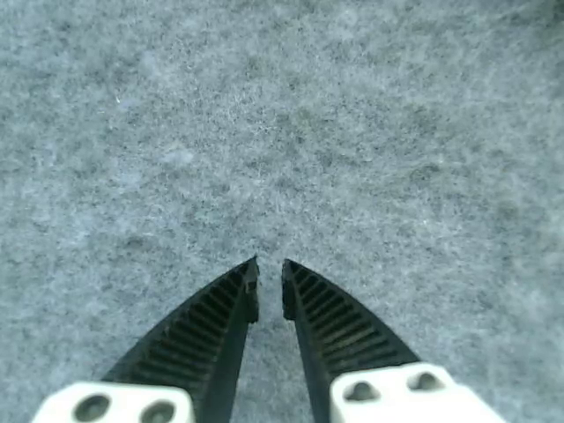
In this picture, how far from the camera is the spot at (325, 39)? Tell me briefly. Roughly 5.4 in from the viewpoint.
Check if the spot at (358, 82) is closer to camera than the spot at (376, 394). No.
Guess how far the spot at (506, 61) is from the lens. Tell me briefly. That's 5.2 in.
Report the depth value at the spot at (180, 123). Tell me briefly. 5.5 in.
I'd like the distance from the camera to the spot at (317, 261). Tell me briefly. Approximately 5.2 in.
So how far is the spot at (428, 66) from the spot at (317, 261)? Tell me briefly. Around 2.9 in, point to point.
What depth does the camera see the spot at (428, 66) at? Tell me briefly. That's 5.3 in.
How much distance lies between the spot at (180, 123) and the spot at (325, 39), point to point? Tell me briefly. About 2.3 in, straight-line.
